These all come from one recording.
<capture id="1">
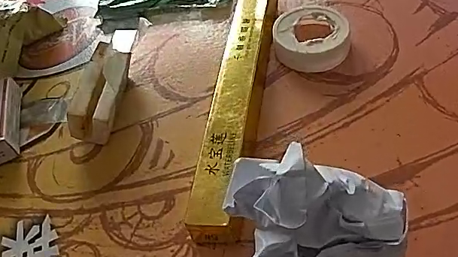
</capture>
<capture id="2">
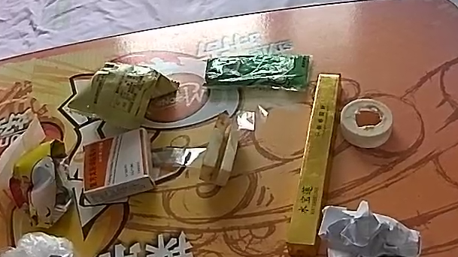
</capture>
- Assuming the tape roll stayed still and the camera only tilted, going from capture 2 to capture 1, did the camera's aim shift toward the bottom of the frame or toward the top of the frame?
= toward the bottom of the frame
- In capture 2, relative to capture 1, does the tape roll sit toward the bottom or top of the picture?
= bottom
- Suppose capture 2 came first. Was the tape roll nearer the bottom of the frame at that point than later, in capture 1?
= yes
